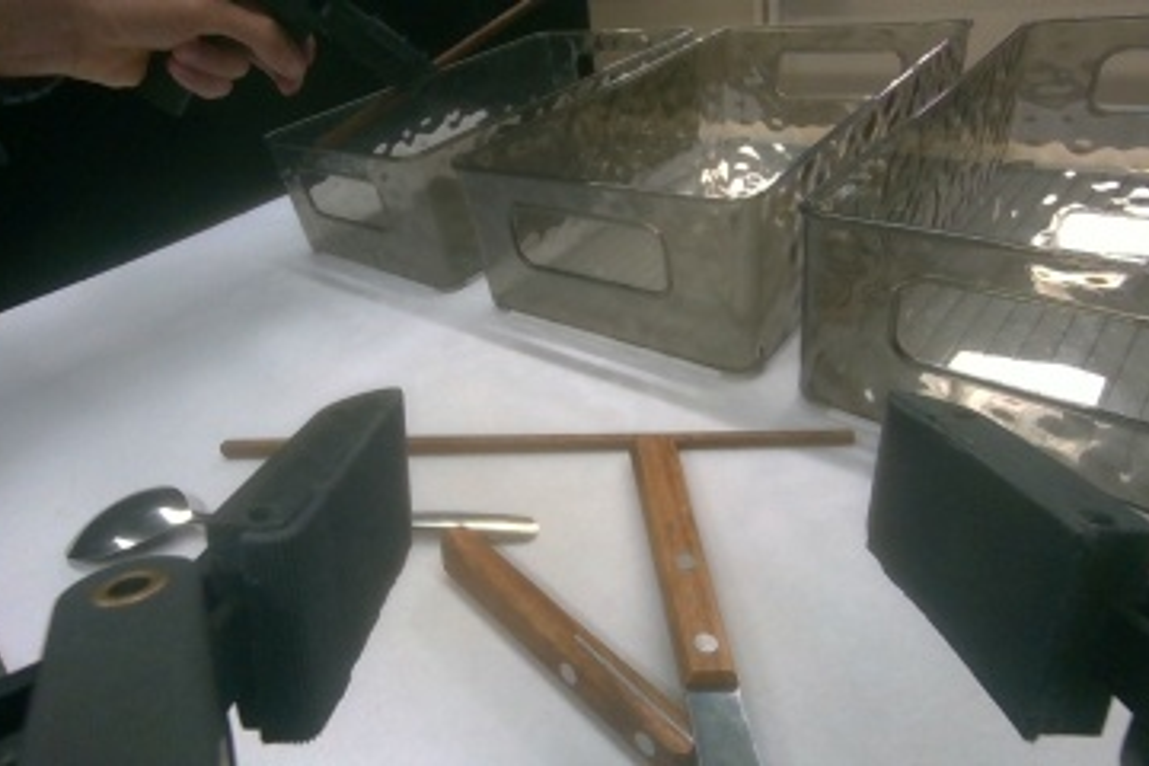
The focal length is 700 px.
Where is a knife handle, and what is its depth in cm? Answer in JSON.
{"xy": [649, 722], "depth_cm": 16.0}
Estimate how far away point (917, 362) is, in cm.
22.0
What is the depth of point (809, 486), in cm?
22.9
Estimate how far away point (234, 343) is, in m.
0.38
